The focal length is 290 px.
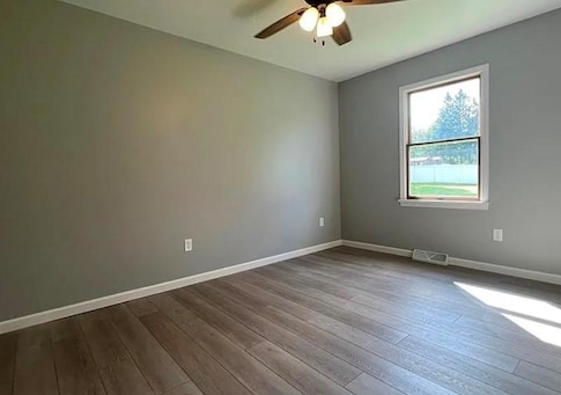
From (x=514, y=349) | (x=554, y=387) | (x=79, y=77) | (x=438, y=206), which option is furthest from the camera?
(x=438, y=206)

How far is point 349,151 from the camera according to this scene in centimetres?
453

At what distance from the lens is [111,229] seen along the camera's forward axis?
100 inches

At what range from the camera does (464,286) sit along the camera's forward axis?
2.90 meters

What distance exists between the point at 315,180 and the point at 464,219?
191cm

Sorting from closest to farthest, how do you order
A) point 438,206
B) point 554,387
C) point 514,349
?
point 554,387 → point 514,349 → point 438,206

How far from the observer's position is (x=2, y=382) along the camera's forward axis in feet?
5.18

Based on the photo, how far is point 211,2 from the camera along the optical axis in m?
2.35

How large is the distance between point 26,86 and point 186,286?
7.20ft

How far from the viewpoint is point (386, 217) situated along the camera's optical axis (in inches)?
165

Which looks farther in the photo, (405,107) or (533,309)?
(405,107)

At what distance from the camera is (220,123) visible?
321cm

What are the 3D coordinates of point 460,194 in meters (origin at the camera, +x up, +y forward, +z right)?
(0.05, 3.53, 2.13)

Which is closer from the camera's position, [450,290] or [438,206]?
[450,290]

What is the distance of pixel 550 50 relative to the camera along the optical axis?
2792 millimetres

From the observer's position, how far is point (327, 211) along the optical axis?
454 cm

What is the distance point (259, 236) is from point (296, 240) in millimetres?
670

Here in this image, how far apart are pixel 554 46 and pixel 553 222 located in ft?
5.45

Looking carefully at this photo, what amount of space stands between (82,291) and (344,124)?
3.93 m

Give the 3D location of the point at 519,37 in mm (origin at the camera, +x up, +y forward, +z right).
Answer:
(1606, 2932, 2389)

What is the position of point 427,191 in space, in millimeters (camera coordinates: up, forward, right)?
(87, 3837, 1890)

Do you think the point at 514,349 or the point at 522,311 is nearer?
the point at 514,349

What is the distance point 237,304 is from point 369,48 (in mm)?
3118
